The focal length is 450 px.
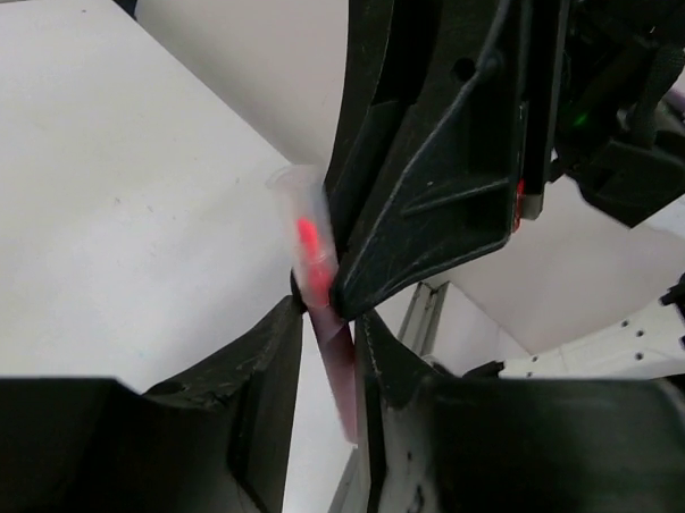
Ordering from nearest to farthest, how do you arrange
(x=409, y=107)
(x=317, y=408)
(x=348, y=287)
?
(x=348, y=287), (x=409, y=107), (x=317, y=408)

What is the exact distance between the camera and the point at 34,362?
38.4cm

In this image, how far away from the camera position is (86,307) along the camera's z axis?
1.423 feet

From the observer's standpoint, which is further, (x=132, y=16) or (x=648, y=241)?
(x=132, y=16)

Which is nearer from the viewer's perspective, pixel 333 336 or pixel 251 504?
pixel 251 504

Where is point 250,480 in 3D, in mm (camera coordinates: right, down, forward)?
(-17, 41, 80)

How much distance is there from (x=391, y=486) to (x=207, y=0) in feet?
2.643

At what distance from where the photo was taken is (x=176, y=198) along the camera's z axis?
0.569 meters

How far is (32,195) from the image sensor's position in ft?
1.511

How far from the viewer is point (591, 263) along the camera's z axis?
0.717 metres

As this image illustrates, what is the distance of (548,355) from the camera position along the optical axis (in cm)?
48.8

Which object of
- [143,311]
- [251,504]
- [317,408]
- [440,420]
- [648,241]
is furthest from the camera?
[648,241]

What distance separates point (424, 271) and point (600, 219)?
64.5 cm

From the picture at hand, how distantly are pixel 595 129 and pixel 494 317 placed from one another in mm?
674

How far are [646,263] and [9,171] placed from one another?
853 millimetres

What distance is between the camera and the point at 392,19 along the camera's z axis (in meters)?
0.140

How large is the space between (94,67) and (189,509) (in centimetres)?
69.4

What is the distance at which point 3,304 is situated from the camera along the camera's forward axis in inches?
15.49

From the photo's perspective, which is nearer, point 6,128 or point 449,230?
point 449,230

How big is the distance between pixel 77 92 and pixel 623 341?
2.257ft

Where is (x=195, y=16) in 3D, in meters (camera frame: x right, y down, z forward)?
(-0.239, -0.392, 0.725)

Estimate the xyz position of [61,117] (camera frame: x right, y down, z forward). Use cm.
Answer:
(-33.6, -16.7, 53.2)

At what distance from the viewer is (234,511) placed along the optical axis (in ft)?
0.248
